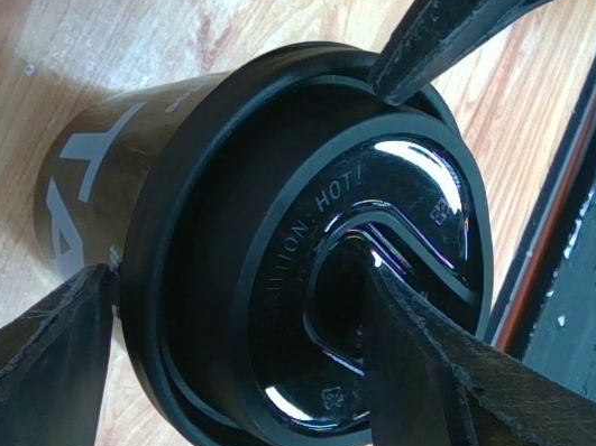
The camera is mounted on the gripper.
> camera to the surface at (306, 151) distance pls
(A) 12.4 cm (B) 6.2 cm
A
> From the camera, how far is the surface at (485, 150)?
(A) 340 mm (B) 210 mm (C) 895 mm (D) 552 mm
A
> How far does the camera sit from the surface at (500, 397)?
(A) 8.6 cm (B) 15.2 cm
A
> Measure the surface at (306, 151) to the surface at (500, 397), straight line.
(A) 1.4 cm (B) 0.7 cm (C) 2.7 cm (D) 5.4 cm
D
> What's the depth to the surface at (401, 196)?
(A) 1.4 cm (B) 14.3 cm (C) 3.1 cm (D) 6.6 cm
B
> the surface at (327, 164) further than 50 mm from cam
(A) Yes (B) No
A
